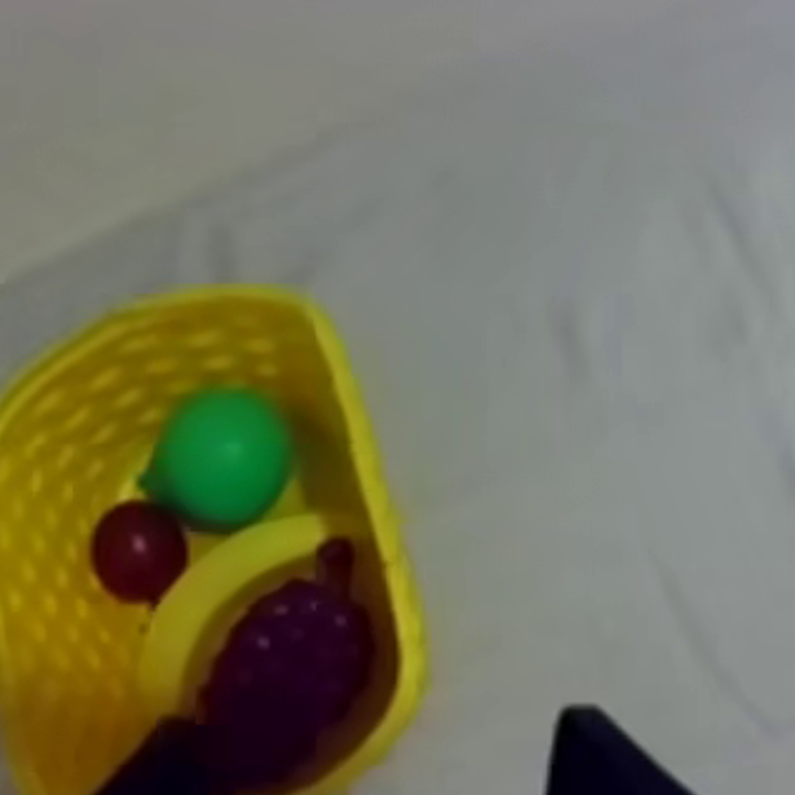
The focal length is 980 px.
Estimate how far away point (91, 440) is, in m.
0.462
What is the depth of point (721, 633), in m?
0.427
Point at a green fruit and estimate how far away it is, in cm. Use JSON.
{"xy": [219, 472], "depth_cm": 45.2}
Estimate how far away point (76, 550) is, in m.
0.469
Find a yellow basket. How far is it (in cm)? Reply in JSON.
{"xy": [66, 435], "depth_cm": 45.4}
